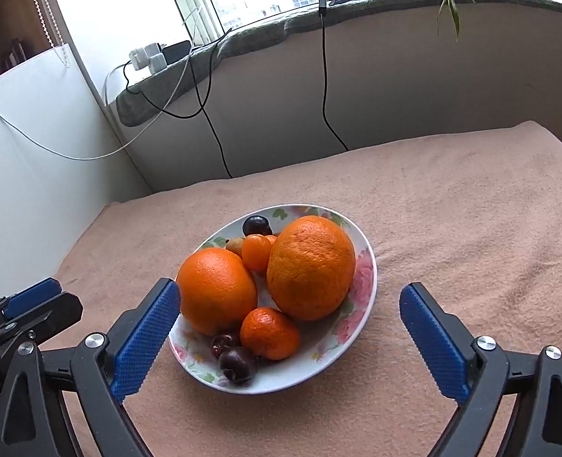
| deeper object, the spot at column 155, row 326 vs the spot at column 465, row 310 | The spot at column 465, row 310. |
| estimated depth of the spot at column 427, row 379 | 14.1 cm. |
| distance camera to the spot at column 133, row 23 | 57.2 cm. |
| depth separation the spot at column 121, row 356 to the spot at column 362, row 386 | 9.0 cm. |
